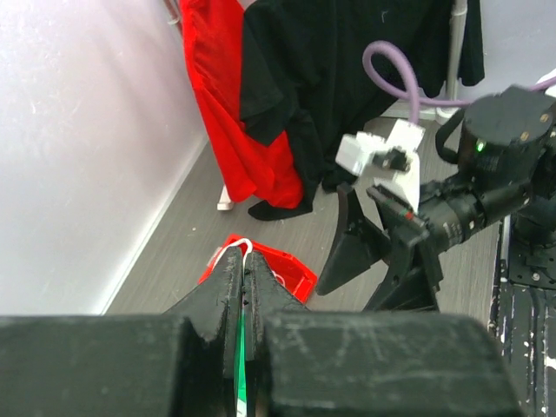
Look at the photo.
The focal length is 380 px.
Taking depth into account, the point at (x=226, y=353) and the point at (x=474, y=241) are 0.712 m apart.
The distance between the lens and the point at (x=350, y=69) is 0.667 m.
Relative to the camera, the point at (x=208, y=122) sits at a depth of 0.574 m.
The depth of the point at (x=91, y=308) is 0.783 m.
Ranking the point at (x=474, y=241) and the point at (x=258, y=104) by depth, the farther comes out as the point at (x=474, y=241).
